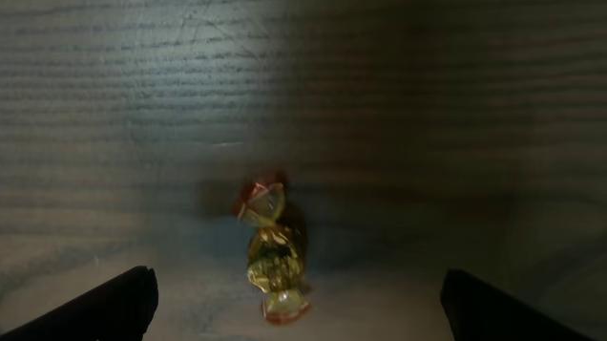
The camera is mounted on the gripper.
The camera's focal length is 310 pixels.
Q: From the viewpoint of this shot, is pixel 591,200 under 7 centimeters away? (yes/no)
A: No.
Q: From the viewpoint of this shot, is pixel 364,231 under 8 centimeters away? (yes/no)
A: No.
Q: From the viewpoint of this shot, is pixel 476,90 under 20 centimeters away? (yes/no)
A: Yes.
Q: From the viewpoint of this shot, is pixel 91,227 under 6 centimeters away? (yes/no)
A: No.
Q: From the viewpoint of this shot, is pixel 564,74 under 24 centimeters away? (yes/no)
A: Yes.
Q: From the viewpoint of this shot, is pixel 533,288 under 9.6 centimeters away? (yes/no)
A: No.
